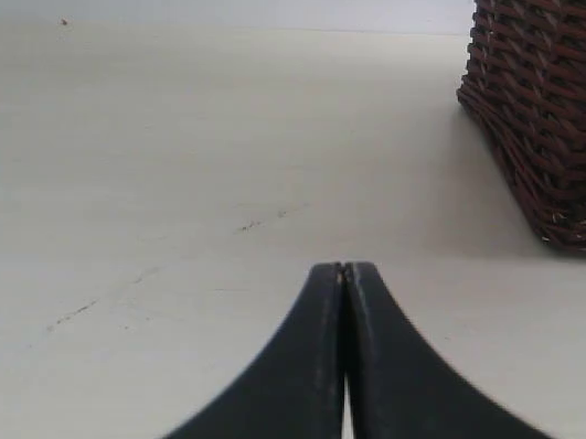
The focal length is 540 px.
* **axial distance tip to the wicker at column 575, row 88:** 24.3 cm
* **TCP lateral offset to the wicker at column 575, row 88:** 15.1 cm to the right
